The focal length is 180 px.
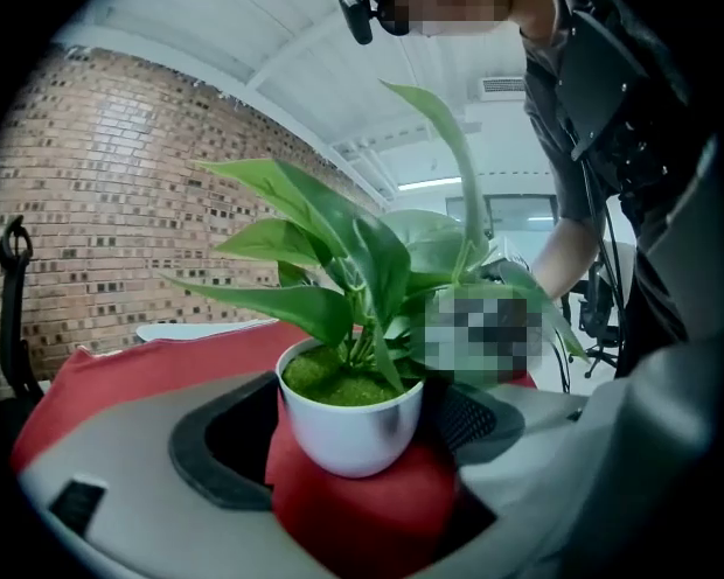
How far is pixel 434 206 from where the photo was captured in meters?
3.953

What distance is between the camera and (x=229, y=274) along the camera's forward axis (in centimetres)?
119.1

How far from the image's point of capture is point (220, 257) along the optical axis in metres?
1.115

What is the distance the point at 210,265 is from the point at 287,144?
62.05 inches

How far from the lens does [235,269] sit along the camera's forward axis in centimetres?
123.3

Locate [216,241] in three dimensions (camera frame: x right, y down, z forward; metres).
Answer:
(-1.087, -0.361, 1.077)

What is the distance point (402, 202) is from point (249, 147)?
12.344 feet

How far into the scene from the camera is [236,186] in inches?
45.57

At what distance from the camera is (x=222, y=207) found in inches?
42.76

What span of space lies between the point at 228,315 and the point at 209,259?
45.0 cm

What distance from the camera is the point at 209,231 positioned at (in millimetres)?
1022

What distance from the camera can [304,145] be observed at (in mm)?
1781

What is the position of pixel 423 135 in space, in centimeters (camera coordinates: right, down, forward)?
(94.6, -236.2, 212.4)

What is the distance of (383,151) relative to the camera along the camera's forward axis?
2427 mm

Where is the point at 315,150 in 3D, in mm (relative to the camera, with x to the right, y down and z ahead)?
(-617, -1873, 1961)
